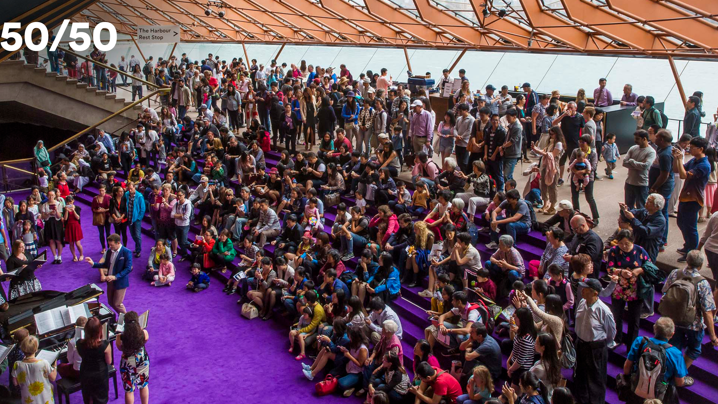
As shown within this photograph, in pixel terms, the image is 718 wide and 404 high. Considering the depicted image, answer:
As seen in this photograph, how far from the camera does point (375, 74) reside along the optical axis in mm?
19910

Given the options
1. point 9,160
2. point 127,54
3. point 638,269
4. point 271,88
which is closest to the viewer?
point 638,269

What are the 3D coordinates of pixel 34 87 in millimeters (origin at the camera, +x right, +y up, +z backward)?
(-10450, 3692, -19883)

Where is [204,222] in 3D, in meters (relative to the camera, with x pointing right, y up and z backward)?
(-2.98, -0.39, -11.77)

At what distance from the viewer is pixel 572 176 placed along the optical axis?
28.3 feet

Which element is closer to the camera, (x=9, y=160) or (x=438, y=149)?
(x=438, y=149)

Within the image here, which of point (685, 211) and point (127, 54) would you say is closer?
point (685, 211)

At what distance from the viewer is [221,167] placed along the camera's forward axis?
1368 centimetres

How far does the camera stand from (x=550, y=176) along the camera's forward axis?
9.23 metres

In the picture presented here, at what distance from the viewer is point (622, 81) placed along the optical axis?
14635mm

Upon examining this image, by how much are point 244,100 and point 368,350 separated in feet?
37.3

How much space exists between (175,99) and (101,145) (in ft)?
12.7

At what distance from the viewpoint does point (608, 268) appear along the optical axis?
256 inches

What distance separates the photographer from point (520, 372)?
245 inches

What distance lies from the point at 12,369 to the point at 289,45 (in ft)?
72.7

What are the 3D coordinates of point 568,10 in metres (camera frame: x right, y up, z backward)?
(4.54, 4.14, -13.10)

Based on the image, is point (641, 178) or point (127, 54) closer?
point (641, 178)

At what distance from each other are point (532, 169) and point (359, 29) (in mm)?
13109

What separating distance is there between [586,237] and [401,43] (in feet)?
47.0

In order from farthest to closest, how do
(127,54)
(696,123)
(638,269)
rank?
1. (127,54)
2. (696,123)
3. (638,269)

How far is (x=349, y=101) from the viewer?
1368 centimetres

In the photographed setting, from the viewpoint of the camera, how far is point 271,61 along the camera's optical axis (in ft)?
89.9

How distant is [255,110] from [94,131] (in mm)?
5313
